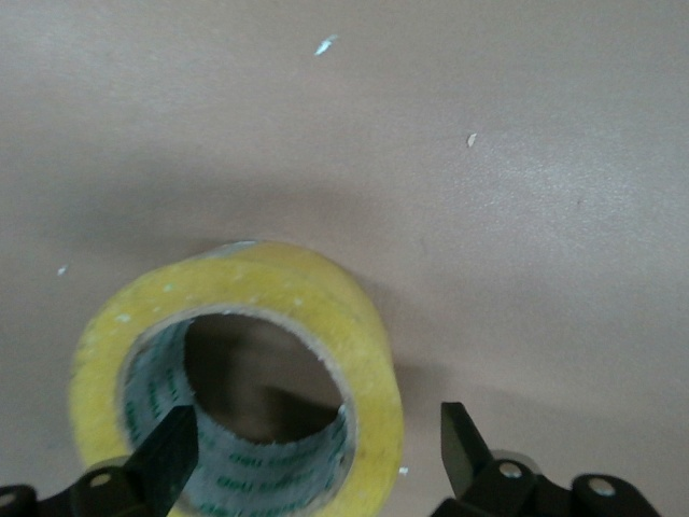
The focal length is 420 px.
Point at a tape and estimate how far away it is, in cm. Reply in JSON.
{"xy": [338, 471], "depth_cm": 14.1}
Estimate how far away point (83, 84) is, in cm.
16.1
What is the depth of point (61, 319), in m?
0.18
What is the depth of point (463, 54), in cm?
15.0
